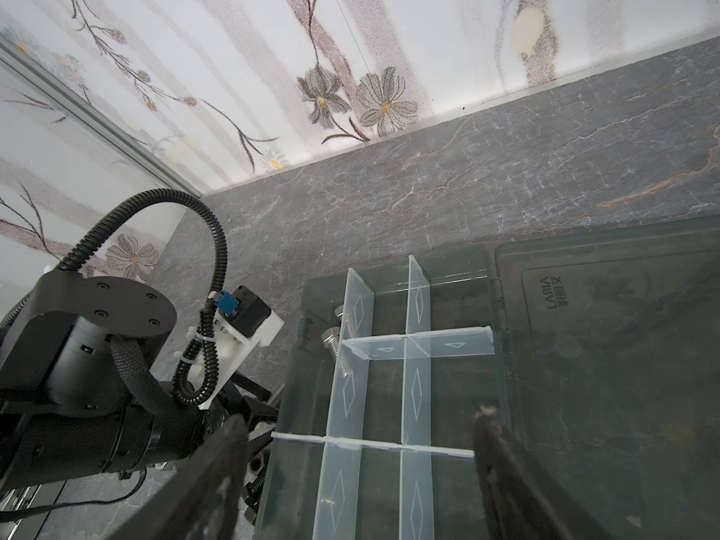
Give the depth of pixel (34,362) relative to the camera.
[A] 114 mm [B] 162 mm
B
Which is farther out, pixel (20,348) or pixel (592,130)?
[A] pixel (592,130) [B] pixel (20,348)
A
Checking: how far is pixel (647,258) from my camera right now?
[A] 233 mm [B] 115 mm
A
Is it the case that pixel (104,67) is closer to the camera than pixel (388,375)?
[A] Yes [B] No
B
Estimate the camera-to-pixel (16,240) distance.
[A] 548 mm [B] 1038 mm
A
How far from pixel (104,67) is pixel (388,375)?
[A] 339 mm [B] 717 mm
B
